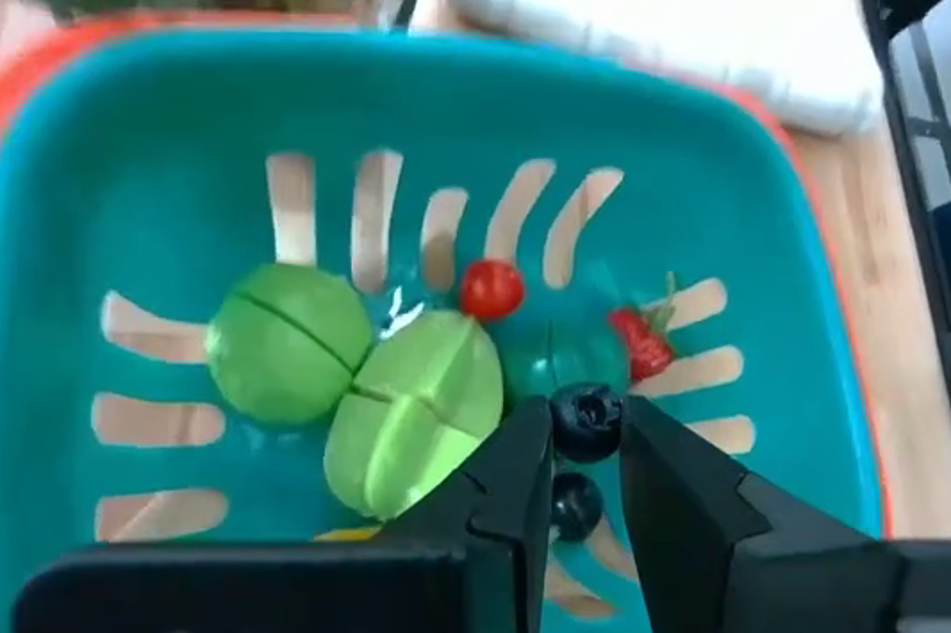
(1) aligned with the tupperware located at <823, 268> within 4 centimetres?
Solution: no
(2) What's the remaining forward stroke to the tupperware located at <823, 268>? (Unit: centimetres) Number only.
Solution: 9.0
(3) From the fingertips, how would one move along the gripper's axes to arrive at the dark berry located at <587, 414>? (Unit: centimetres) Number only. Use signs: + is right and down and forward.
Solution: (-0.2, -0.6, -0.6)
